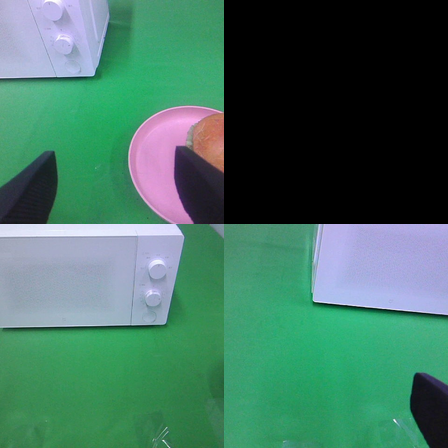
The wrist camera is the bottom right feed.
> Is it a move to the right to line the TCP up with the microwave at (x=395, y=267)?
yes
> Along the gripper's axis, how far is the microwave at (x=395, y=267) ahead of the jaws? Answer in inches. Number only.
14.6
